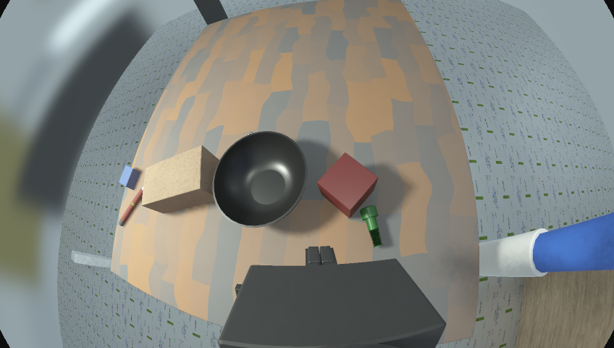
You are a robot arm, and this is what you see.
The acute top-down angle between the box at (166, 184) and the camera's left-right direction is 11 deg.
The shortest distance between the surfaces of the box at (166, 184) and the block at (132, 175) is 12cm.
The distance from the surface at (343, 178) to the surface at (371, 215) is 7cm.
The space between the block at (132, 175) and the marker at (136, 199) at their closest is 4cm.
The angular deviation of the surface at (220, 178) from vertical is 20 deg.
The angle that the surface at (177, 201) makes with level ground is 90 deg.
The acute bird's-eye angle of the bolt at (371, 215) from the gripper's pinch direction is 80 deg.
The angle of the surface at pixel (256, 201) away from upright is 85 deg.
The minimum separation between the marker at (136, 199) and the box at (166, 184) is 5cm.
